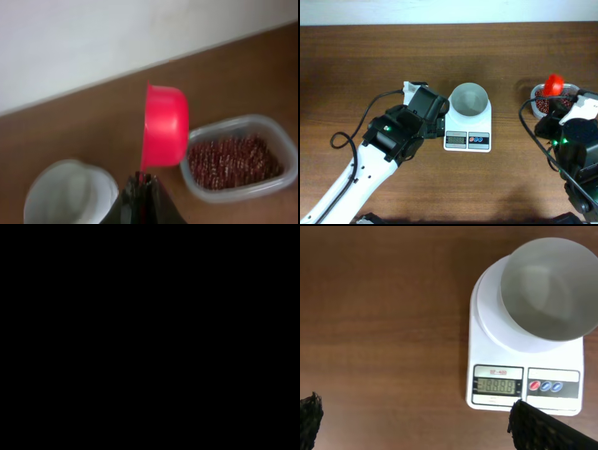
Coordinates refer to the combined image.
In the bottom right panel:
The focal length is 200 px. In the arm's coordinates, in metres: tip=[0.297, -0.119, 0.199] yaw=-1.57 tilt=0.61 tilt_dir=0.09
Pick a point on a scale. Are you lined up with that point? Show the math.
Scale: pixel (493, 338)
Going straight down, the gripper lands at: (426, 381)
Offset right in the picture ≈ 0.089 m
Offset up in the picture ≈ 0.060 m
Picture right, in the arm's axes = (cos(yaw), sin(yaw)) = (cos(-1.57), sin(-1.57)) = (0.001, -1.000)
Picture up, in the arm's axes = (-sin(yaw), cos(yaw)) = (1.000, 0.001)
Move = offset right × picture right + offset up × picture up = 0.089 × (0.001, -1.000) + 0.060 × (1.000, 0.001) = (0.060, -0.089) m
Target = tip + move = (0.297, -0.119) + (0.060, -0.089) = (0.357, -0.208) m
Length of the move = √(0.060² + (-0.089)²) = 0.107 m
Lined up (within 0.02 m)? 0.107 ≥ 0.02, so no
